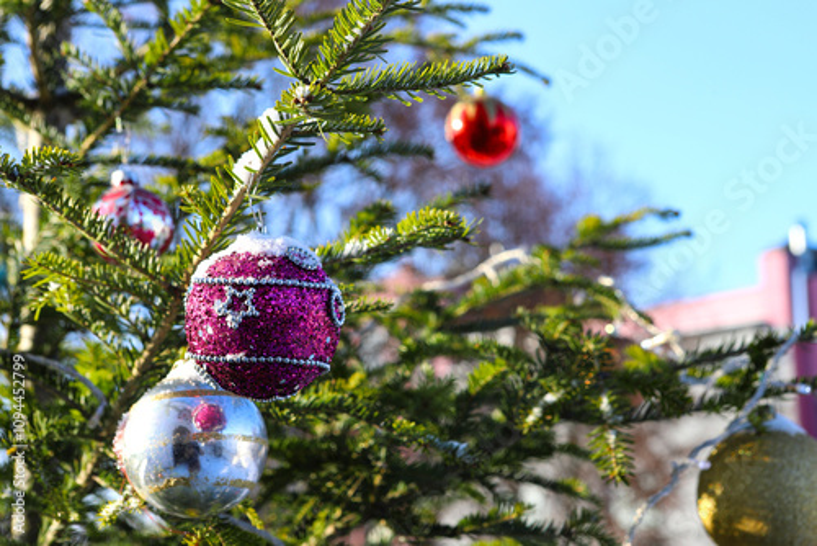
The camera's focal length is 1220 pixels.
- Is the pink glitter ornament at <263, 317> small enough across to fit a 5 centimetres opening?
- no
- Using depth, how far is the christmas tree branch at <422, 77> from the red ball ornament at <136, 211>?
- 31.4 centimetres
- Determine the physical width of the red ball ornament at <136, 211>.
- 5.5 centimetres
- please estimate depth for the christmas tree branch at <422, 77>
- 59.2 centimetres
- Say which is more distant from the camera: the red ball ornament at <136, 211> or the pink glitter ornament at <263, 317>.
- the red ball ornament
